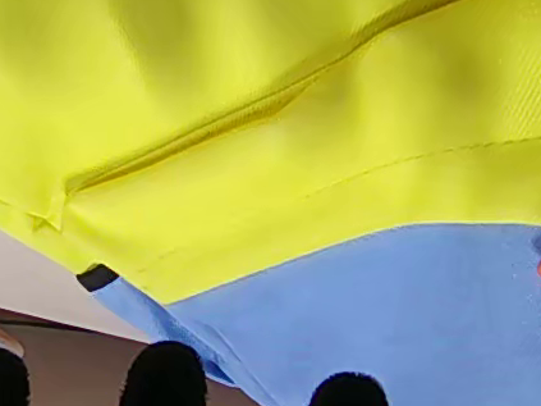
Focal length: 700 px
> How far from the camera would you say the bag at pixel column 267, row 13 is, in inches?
Roughly 6.7 inches.
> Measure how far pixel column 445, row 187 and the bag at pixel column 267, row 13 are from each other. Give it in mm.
Best guess: 62 millimeters.
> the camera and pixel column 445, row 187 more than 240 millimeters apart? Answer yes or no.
no
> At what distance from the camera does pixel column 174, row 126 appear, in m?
Roughly 0.205 meters.
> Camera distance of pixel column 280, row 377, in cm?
That's 28.8 centimeters.
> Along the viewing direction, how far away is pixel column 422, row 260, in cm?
Looks like 20.6 centimeters.
